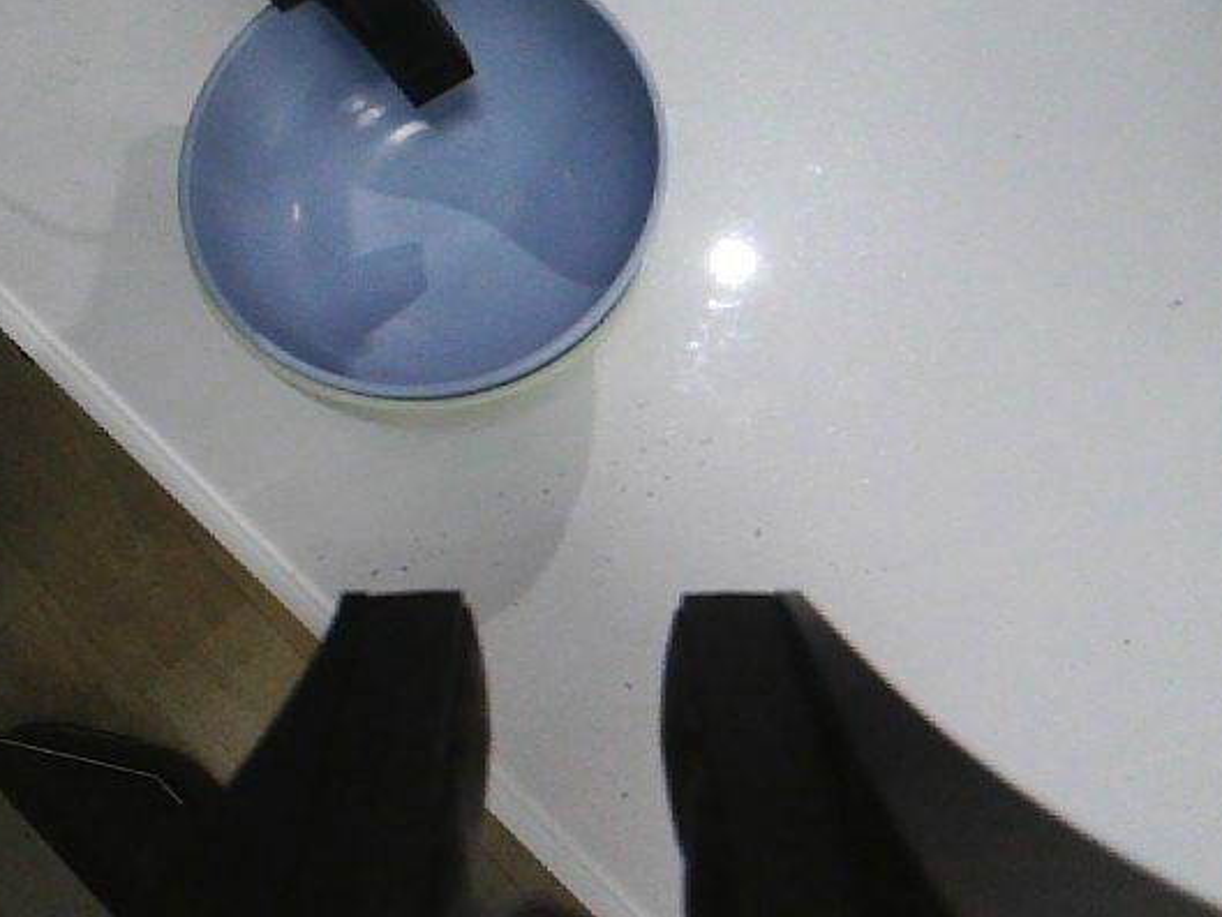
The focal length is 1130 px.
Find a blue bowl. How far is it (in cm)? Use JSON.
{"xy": [403, 250], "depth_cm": 37.3}
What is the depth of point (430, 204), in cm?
37.6
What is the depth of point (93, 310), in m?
0.374
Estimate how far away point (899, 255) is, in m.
0.393
